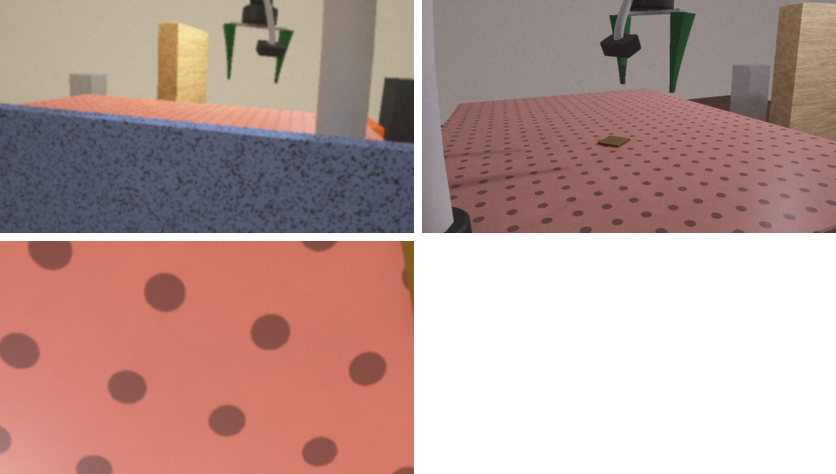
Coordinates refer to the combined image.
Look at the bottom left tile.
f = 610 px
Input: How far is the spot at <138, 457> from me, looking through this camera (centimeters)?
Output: 21 centimeters
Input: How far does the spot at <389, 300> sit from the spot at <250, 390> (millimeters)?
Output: 53 millimeters
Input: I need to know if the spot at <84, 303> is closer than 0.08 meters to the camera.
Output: Nope
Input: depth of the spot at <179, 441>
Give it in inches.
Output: 8 inches
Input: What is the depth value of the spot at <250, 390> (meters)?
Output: 0.20 meters
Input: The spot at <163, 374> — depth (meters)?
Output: 0.20 meters
